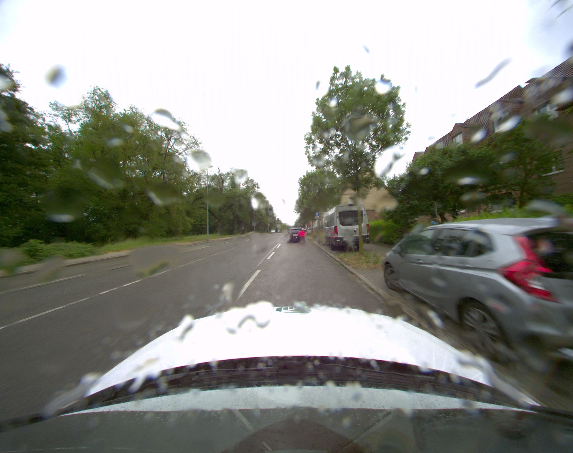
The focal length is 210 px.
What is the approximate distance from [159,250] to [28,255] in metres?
7.11

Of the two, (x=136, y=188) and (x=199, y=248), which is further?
(x=136, y=188)

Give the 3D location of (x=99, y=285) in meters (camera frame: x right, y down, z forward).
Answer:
(-5.26, 1.64, 5.90)

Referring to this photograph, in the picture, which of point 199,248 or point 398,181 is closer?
point 398,181

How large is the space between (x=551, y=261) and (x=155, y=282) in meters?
7.67

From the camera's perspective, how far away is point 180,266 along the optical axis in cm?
866

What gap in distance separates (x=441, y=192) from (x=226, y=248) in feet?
46.4

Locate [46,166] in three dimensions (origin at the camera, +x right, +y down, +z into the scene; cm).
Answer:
(-1985, -470, 1748)

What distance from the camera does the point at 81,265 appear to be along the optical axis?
10.7 meters

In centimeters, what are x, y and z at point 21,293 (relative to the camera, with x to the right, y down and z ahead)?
(-698, 175, 557)

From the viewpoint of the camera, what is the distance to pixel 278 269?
7797mm

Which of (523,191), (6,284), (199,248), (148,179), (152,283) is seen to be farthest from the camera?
(148,179)

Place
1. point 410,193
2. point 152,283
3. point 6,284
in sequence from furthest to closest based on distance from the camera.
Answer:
1. point 410,193
2. point 6,284
3. point 152,283

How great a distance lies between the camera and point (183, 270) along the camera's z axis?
305 inches

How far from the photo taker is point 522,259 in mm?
2110

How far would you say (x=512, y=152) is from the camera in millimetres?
8228

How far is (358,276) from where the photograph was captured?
6487mm

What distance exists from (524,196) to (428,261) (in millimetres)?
9253

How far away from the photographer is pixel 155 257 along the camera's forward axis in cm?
1267

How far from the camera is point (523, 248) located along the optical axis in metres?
2.43

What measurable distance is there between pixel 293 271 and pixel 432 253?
4.86 m

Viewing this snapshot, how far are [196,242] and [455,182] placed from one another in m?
25.6

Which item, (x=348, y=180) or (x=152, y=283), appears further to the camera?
(x=348, y=180)
